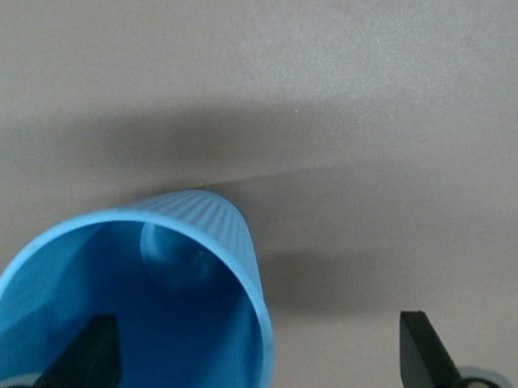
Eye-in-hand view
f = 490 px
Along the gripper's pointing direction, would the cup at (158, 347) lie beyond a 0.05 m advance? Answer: Nope.
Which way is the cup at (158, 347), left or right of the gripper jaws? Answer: left
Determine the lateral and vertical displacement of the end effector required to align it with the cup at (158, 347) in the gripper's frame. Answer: Left by 0.044 m, then down by 0.028 m.
